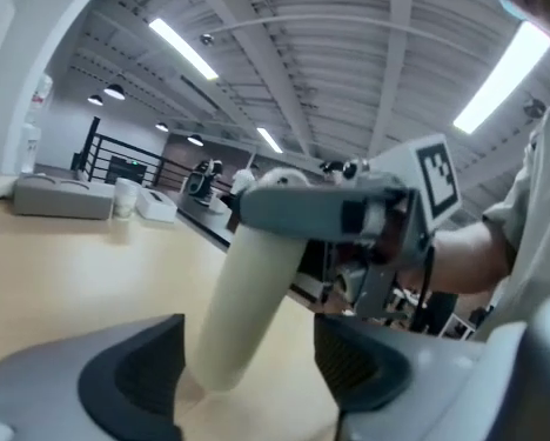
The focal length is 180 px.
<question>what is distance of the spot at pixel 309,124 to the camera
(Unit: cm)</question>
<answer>366.6cm from the camera.</answer>
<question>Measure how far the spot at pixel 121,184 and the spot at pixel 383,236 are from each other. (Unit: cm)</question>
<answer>The distance is about 55.6cm.</answer>
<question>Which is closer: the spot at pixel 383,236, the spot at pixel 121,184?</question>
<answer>That's the spot at pixel 383,236.</answer>
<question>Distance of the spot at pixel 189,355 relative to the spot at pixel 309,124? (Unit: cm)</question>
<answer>Around 427.0cm, point to point.</answer>
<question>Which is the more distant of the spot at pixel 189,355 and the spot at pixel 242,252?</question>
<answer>I'd go with the spot at pixel 189,355.</answer>
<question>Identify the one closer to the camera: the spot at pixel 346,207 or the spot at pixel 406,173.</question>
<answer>That's the spot at pixel 346,207.</answer>
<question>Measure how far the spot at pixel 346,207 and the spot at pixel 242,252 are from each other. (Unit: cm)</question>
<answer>It comes to 6.8cm.</answer>
